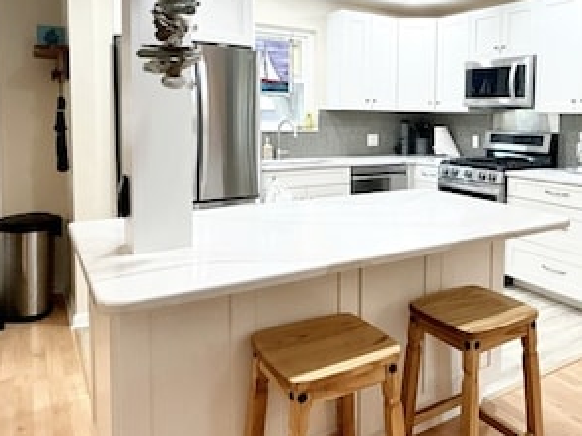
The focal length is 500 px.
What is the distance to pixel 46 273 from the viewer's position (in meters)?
3.95

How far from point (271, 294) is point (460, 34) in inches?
135

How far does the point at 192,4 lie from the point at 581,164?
331cm

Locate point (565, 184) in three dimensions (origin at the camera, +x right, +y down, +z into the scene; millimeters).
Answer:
(1860, -214, 3092)

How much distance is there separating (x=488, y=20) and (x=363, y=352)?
3.43m

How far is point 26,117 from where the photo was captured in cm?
408

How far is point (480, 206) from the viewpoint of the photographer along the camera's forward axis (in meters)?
2.21

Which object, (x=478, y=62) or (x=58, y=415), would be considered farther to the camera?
(x=478, y=62)

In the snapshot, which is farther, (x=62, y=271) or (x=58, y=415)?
(x=62, y=271)

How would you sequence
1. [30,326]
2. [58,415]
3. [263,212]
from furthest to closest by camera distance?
[30,326], [58,415], [263,212]

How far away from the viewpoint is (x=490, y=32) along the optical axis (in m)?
3.85

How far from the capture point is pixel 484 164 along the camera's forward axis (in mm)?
3698

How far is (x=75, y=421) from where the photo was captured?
2.65 metres

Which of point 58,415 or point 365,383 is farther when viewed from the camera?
point 58,415

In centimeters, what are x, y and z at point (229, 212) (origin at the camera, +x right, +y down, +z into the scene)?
(-22, -4, 228)

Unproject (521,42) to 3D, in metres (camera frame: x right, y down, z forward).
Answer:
(1.82, -1.39, 3.55)

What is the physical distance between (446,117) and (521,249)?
191cm

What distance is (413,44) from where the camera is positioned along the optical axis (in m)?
4.54

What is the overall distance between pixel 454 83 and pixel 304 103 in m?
1.42

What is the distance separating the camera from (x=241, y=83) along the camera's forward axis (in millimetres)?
3490

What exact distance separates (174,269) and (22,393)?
70.2 inches

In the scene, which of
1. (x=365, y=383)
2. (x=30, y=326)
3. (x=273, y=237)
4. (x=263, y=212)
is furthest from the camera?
(x=30, y=326)

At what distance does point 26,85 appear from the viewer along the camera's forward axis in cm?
403
